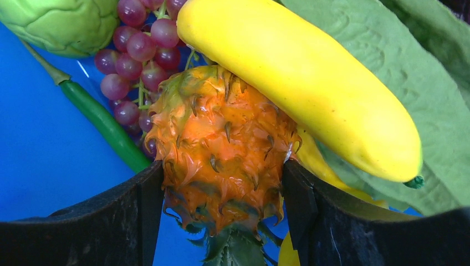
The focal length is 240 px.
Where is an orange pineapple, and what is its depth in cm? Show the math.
Position in the image: (224, 135)
Edges: (200, 227), (236, 76)
Span in pixels = √((236 − 200)² + (227 − 76)²) = 155 px
Physical span ≈ 7.4 cm
Distance = focal length × physical span ÷ span in pixels = 240 × 7.4 ÷ 155 = 11.5 cm
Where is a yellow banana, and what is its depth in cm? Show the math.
Position in the image: (249, 33)
Edges: (285, 111), (336, 41)
Span in pixels = √((336 − 285)² + (111 − 41)²) = 87 px
Physical span ≈ 3.7 cm
Distance = focal length × physical span ÷ span in pixels = 240 × 3.7 ÷ 87 = 10.2 cm
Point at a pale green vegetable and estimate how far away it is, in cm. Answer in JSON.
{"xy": [67, 26], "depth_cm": 13.4}
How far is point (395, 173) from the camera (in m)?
0.100
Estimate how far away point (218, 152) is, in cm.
10.6
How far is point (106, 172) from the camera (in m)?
0.168
